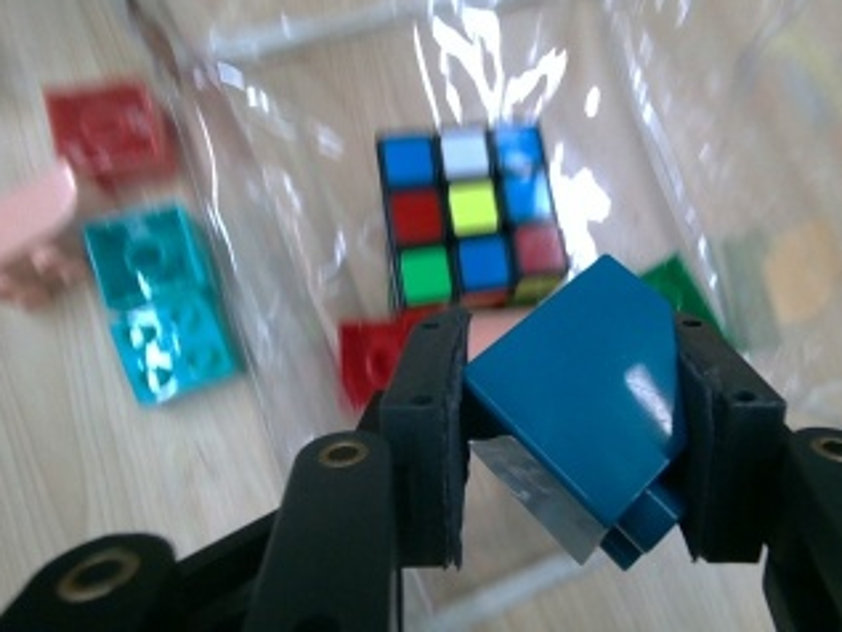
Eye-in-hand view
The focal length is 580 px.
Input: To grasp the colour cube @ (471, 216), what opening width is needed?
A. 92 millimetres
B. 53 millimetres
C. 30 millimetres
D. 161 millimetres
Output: B. 53 millimetres
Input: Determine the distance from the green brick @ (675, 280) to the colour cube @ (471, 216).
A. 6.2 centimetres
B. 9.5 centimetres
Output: B. 9.5 centimetres
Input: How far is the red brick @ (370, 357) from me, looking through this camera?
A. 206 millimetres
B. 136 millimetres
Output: A. 206 millimetres
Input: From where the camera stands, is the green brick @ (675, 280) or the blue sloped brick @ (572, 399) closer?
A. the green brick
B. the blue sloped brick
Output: B. the blue sloped brick
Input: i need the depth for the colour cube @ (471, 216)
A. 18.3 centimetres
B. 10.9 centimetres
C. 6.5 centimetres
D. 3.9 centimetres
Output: A. 18.3 centimetres
